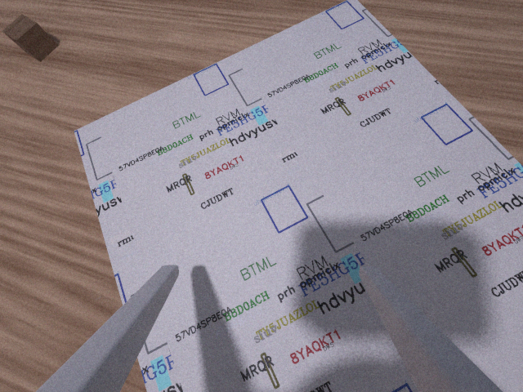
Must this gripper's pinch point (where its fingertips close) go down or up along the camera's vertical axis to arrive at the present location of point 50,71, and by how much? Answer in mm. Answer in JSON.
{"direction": "up", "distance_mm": 123}

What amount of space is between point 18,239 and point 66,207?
0.101 feet

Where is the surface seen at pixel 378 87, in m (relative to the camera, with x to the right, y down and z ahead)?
(0.070, -0.064, 0.159)

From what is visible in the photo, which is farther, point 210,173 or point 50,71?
point 50,71

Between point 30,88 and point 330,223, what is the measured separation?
227 millimetres

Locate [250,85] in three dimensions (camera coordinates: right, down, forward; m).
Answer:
(-0.007, -0.071, 0.171)

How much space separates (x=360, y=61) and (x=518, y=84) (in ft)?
0.284

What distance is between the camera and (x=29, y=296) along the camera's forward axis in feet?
0.462

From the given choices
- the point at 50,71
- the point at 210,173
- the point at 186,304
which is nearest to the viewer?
the point at 186,304

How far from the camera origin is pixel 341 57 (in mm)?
170

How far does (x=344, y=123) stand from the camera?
15.4 centimetres

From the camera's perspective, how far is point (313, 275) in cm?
12.8

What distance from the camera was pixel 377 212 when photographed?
0.135m

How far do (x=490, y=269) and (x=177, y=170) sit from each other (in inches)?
6.43

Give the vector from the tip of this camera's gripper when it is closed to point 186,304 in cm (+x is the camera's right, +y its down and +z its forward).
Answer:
(-3.9, 2.1, 1.8)

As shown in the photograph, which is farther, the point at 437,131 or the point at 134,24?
the point at 134,24

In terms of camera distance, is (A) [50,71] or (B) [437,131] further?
(A) [50,71]

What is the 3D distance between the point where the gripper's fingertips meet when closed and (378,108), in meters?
0.112

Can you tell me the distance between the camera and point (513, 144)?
0.139m

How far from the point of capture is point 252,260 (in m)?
0.134

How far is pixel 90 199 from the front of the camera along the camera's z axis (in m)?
0.156

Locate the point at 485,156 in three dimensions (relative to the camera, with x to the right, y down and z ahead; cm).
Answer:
(11.6, -2.0, 13.8)

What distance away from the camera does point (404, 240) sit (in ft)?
0.424

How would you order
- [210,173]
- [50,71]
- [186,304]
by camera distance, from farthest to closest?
[50,71], [210,173], [186,304]

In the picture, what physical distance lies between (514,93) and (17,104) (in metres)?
0.315

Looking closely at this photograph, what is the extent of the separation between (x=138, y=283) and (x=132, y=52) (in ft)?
0.526

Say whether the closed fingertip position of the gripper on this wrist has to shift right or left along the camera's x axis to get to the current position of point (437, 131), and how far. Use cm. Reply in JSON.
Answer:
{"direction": "right", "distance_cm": 9.3}
